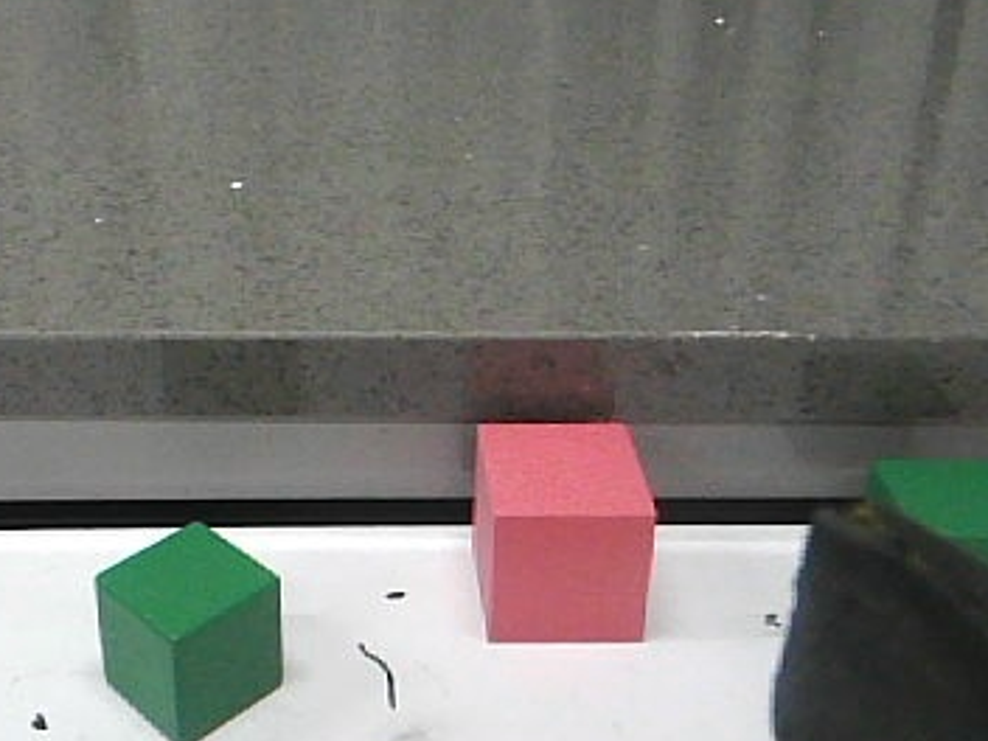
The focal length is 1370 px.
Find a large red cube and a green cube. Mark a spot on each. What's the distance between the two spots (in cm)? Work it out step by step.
Large red cube: pixel (565, 512), depth: about 49.9 cm
Green cube: pixel (192, 610), depth: about 47.1 cm
Difference across the image: about 13.6 cm
Depth difference = 49.9 - 47.1 = 2.8 cm
Total distance = sqrt(difference across the image^2 + depth difference^2) = sqrt(13.6^2 + 2.8^2) = 13.9 cm
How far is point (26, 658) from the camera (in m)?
0.520
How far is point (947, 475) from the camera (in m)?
0.533
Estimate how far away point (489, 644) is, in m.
0.524
